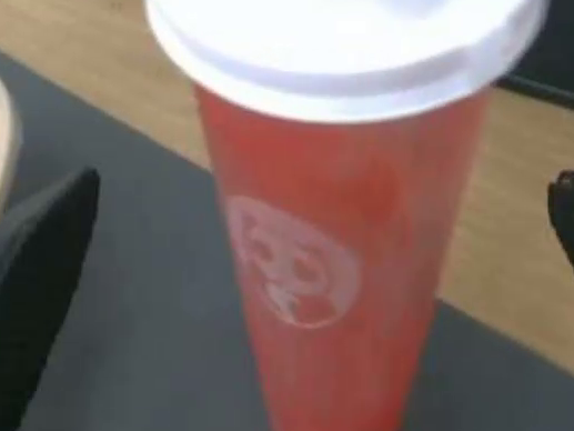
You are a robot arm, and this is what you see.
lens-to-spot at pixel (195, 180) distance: 33.5 centimetres.
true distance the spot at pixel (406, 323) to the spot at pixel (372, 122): 7.1 centimetres.
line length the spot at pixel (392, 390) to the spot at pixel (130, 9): 36.2 centimetres.
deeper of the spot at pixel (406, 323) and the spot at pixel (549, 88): The spot at pixel (549, 88).
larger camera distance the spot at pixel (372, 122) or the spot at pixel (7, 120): The spot at pixel (7, 120).
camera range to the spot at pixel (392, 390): 18.3 centimetres.
